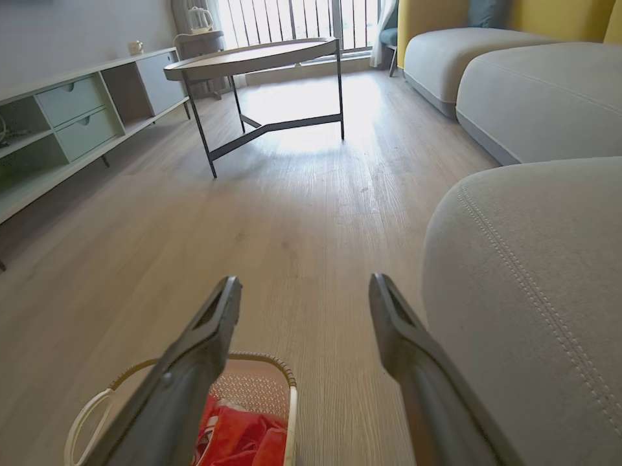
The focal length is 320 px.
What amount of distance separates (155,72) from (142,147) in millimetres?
495

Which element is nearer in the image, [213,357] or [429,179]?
[213,357]

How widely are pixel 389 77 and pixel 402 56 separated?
0.259 m

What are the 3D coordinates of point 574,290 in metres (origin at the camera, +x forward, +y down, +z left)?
(0.266, 0.048, -0.216)

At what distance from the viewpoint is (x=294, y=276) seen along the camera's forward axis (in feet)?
2.838

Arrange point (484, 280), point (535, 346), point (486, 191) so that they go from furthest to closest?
point (486, 191)
point (484, 280)
point (535, 346)

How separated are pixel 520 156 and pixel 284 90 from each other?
2.441 meters

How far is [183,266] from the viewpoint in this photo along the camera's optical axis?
0.972 meters

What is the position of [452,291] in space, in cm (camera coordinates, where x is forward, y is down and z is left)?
(42.6, 7.7, -18.5)

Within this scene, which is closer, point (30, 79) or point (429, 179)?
point (429, 179)

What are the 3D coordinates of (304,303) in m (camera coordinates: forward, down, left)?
(0.782, 0.171, 0.015)

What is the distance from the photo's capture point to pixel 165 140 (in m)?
2.181

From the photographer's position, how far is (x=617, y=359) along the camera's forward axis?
214 mm

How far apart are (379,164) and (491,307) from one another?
1108 mm

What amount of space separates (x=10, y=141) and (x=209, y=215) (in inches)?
33.87

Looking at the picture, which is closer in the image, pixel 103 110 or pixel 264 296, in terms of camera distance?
pixel 264 296

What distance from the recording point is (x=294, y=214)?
113.6 cm

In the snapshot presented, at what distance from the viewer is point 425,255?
0.560 meters

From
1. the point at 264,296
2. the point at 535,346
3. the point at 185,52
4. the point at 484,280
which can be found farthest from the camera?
the point at 185,52

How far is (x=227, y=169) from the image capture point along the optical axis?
1567 mm

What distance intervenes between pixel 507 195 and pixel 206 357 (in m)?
0.417

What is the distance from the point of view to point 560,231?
31.9cm

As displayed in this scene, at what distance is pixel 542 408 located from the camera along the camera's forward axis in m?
0.246
